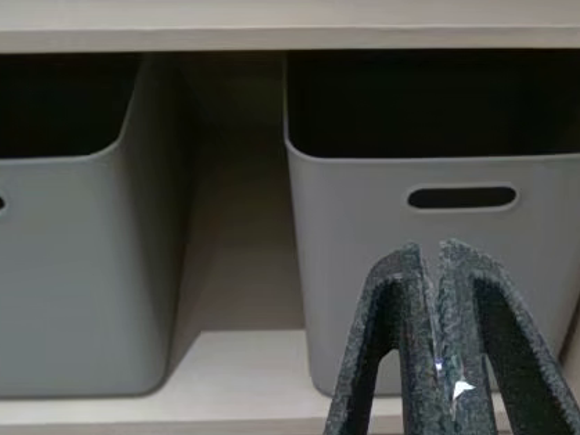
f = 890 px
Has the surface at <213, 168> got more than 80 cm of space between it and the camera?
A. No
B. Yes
B. Yes

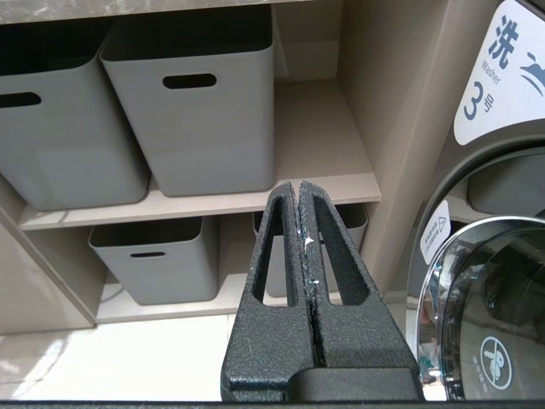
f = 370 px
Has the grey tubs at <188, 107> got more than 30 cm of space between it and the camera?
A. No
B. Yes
B. Yes

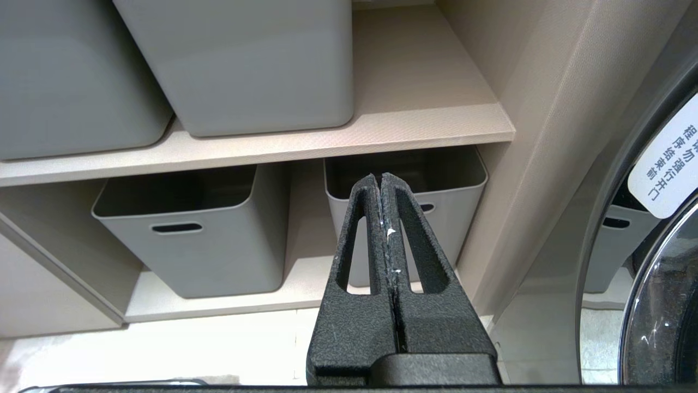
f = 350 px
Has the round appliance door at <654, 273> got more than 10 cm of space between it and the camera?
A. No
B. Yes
B. Yes

